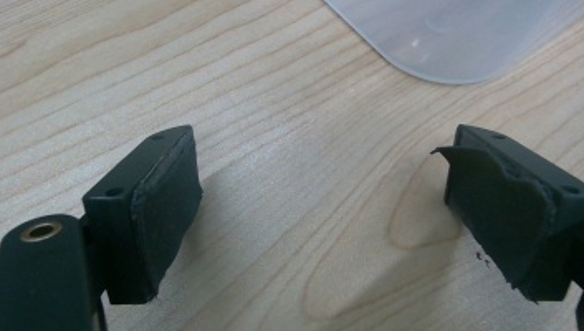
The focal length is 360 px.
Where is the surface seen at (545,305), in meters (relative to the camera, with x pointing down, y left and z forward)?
(0.039, -0.070, 0.098)

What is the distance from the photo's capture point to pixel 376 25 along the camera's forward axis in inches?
5.25

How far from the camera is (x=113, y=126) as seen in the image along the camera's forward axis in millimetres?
118

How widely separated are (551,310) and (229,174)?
0.327ft

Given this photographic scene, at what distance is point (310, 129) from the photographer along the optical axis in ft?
0.39

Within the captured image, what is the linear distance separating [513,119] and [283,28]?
87mm

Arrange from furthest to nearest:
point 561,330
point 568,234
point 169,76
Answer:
1. point 169,76
2. point 561,330
3. point 568,234

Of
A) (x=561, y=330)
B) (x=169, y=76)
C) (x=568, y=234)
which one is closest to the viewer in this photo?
(x=568, y=234)

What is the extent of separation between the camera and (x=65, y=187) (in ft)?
0.36

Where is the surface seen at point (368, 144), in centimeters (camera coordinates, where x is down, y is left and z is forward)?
(-0.7, -2.5, 11.6)

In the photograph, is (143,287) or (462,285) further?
(462,285)

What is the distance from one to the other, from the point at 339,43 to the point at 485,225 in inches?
3.22

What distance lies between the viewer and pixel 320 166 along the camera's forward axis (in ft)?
0.37

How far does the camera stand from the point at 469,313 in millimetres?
98

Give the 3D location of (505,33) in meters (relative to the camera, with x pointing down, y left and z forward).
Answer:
(-0.050, -0.081, 0.132)

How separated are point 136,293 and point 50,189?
6.1 centimetres

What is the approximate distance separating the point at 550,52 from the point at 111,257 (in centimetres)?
15.6

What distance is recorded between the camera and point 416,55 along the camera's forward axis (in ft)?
0.42

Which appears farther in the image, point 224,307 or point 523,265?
point 224,307

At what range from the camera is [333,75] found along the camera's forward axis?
0.413ft

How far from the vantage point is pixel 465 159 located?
85 millimetres

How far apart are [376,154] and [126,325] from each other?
8.6 centimetres

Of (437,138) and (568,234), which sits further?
(437,138)
